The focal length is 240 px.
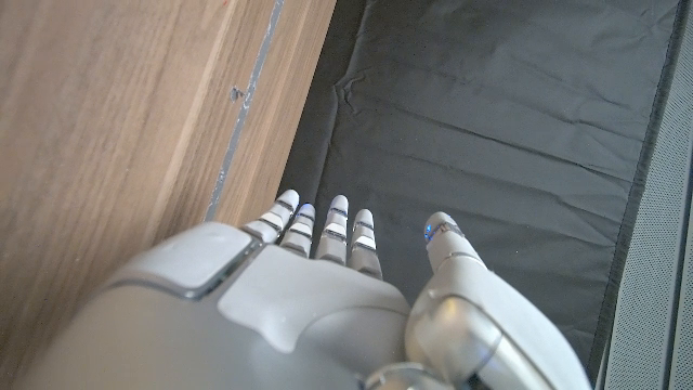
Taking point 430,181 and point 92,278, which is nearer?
point 92,278

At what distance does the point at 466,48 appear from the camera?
56.3 cm

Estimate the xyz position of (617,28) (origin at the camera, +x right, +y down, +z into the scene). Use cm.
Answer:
(65.3, -39.5, 59.0)

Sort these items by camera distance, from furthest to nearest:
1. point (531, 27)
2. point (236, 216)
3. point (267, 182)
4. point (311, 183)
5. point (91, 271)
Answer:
point (531, 27)
point (311, 183)
point (267, 182)
point (236, 216)
point (91, 271)

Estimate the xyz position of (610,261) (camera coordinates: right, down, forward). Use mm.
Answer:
(630, 130, 584)

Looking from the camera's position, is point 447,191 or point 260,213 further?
point 447,191

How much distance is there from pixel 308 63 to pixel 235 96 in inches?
10.73

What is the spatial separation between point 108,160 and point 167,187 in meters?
0.053

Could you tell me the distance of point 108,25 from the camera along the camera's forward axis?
4.56 inches

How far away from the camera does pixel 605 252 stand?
0.584 meters

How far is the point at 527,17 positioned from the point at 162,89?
2.514 feet

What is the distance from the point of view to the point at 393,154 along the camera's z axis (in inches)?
21.40

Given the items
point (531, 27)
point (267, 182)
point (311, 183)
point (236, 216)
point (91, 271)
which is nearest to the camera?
point (91, 271)

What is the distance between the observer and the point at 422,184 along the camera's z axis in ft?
1.796

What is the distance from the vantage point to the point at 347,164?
0.534 m

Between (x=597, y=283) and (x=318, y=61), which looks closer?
(x=318, y=61)

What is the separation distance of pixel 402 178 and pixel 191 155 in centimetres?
42.3

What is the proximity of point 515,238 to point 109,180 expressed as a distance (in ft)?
2.240

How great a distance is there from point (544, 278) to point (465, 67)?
49.7 centimetres

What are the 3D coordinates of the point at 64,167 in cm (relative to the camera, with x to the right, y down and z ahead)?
(-13.6, -1.6, 11.5)

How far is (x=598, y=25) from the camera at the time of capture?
586 millimetres

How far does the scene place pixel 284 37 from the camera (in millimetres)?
326

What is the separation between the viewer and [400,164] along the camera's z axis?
0.544 m
